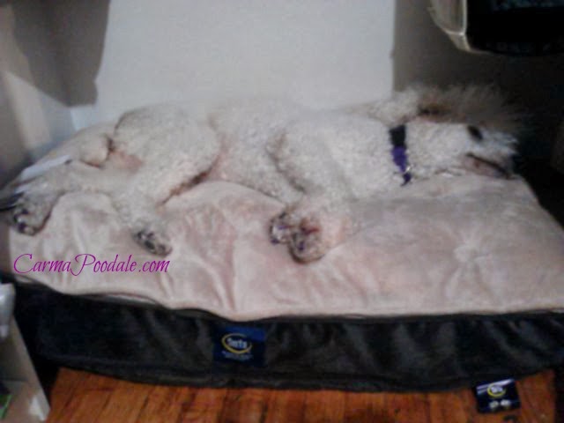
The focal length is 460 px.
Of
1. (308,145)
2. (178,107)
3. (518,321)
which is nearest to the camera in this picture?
(518,321)

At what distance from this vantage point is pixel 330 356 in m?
1.05

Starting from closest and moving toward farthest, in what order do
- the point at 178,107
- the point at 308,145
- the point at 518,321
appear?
the point at 518,321
the point at 308,145
the point at 178,107

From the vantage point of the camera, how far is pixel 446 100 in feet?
4.66

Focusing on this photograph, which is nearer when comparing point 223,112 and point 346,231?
point 346,231

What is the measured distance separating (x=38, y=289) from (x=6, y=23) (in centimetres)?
87

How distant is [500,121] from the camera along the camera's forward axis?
1372 millimetres

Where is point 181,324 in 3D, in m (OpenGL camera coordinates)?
(-0.23, -0.26, -1.04)

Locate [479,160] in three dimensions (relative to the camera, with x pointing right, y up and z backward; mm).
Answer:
(574, 147, -1340)

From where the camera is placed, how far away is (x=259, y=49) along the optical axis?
1.61 meters

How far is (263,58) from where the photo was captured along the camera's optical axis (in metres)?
1.62

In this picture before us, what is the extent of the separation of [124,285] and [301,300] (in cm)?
39

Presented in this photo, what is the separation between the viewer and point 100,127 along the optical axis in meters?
1.56

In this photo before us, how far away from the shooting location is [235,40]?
160 cm

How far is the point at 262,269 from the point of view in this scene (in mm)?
1034

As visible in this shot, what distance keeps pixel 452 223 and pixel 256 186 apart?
553mm

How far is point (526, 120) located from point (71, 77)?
1.59m

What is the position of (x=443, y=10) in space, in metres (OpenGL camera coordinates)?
(0.36, 0.45, -1.03)

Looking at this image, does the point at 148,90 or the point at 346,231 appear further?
the point at 148,90

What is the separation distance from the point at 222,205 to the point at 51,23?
3.34 feet

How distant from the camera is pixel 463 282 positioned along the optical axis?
1.00m

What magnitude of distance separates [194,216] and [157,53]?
78cm

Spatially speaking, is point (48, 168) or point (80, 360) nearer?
point (80, 360)
